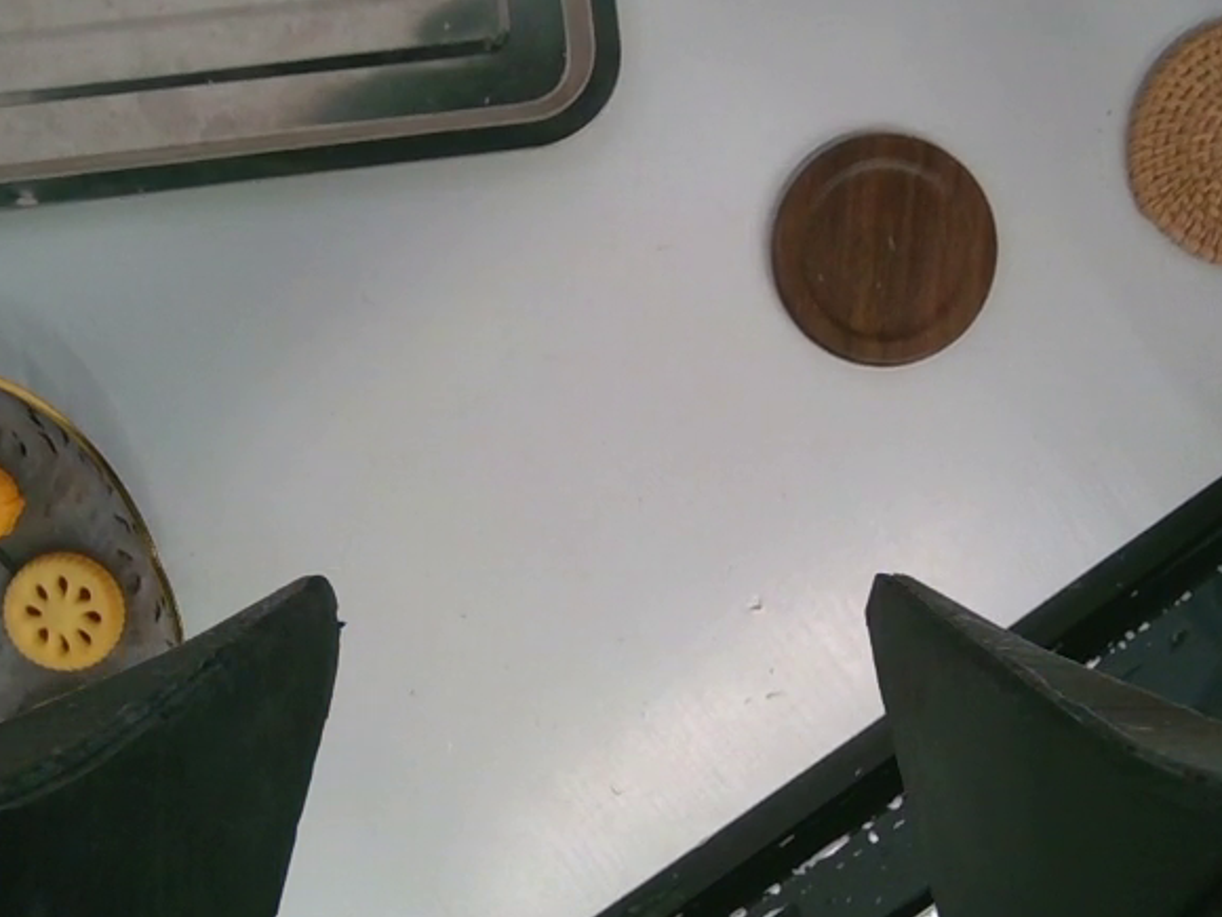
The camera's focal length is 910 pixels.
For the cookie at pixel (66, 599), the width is 45 millimeters.
